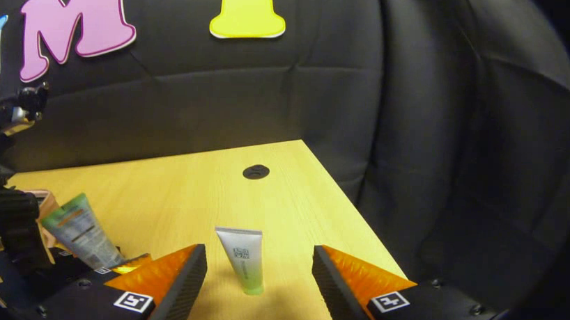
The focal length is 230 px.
How long would a straight line from the point at <99, 117> to the point at <212, 243> be (meters)?
0.429 m.
What's the camera's distance to the point at <70, 99> (meters)?
0.319 m.
Which is nearest the camera out of the point at <368, 140> and the point at <99, 117>?
The point at <99, 117>.
how far away is the point at <160, 54> from the camera in this shot
Answer in meters.
0.357 m.
What distance separates the point at <212, 243> from the camera (meters)?
0.273 m.
The point at <187, 153> further away than the point at <191, 62>?
Yes.
